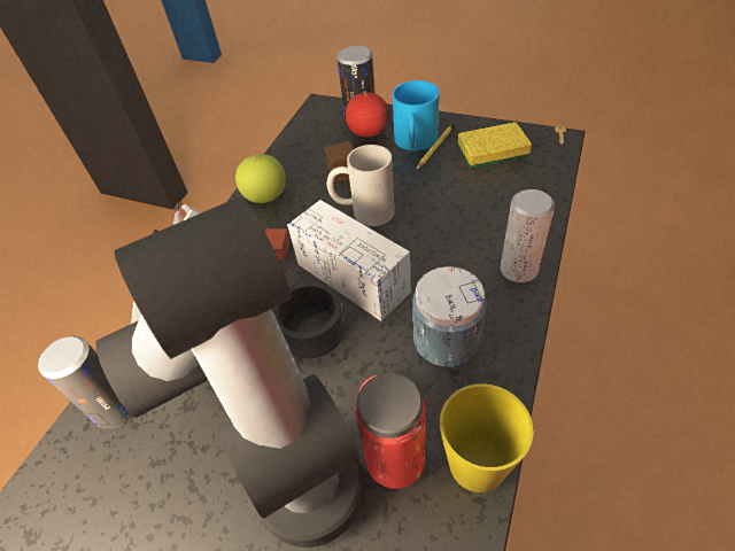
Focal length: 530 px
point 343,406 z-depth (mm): 649
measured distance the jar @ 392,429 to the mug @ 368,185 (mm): 415
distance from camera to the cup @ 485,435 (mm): 599
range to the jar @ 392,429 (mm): 473
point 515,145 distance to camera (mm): 912
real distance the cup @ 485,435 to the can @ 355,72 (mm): 682
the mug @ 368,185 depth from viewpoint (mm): 785
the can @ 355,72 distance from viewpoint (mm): 966
